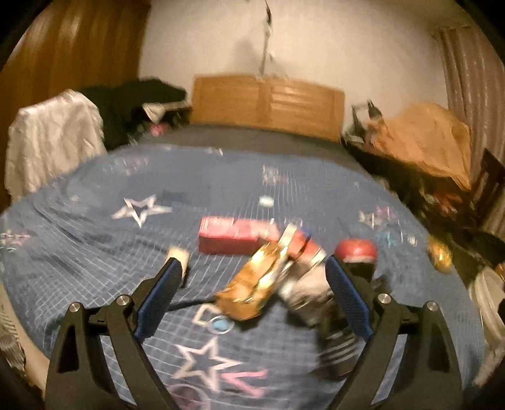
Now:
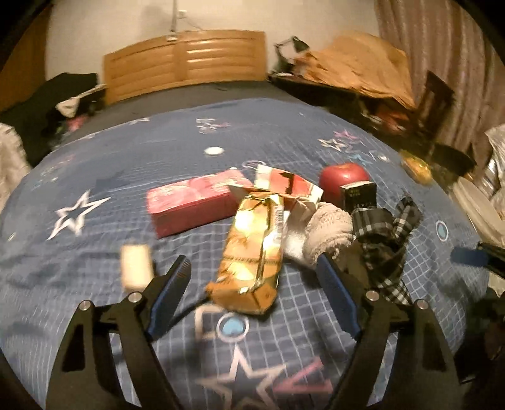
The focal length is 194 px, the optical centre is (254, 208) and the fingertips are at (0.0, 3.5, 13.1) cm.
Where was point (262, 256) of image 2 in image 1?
[257, 285]
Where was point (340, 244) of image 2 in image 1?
[310, 297]
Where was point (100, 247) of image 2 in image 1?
[153, 241]
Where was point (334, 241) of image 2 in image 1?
[308, 294]
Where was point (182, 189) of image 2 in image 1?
[228, 224]
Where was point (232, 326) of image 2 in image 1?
[220, 324]
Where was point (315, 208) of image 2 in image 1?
[310, 268]
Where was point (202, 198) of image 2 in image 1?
[239, 236]
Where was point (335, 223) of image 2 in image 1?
[315, 282]
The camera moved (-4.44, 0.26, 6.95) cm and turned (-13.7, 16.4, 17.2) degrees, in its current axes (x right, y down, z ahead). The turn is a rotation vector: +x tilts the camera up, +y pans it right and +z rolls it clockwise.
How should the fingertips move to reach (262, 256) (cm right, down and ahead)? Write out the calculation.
In image 1: (257, 285)
Lens distortion: small
Without the rotation = (257, 285) rotated by (13.7, -16.4, -17.2) degrees = (218, 241)
Shift in x = 218 - 262 = -44 px
Pixels from centre = 218 - 254 = -36 px
Depth = (focal length × move right - pixels from centre × move ahead) / shift = (194 × (-4.44) - (-36) × 6.95) / (-44) = (-861.36 - (-250.2)) / (-44) = -611.16 / (-44) = 13.9 cm
Right of the camera = (x - centre x) × depth / focal length = (262 - 254) × 13.9 / 194 = 0.6 cm
Down from the camera = (y - centre y) × depth / focal length = (256 - 208) × 13.9 / 194 = 3.4 cm
From the fingertips = (right, down, depth) - fingertips = (0.6, 3.4, 13.9) - (0.0, 3.5, 13.1) = (0.6, -0.1, 0.8) cm
Would closing now pinch that exact spot? maybe
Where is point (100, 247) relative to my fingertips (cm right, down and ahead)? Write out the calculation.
In image 1: (153, 241)
Lens distortion: too large to triangulate
Estimated depth ≈ 18.5 cm
Right of the camera ≈ -19.6 cm
Down from the camera ≈ 5.0 cm
From the fingertips = (right, down, depth) - fingertips = (-19.6, 5.0, 18.5) - (0.0, 3.5, 13.1) = (-19.6, 1.5, 5.4) cm
Would closing now pinch that exact spot? no
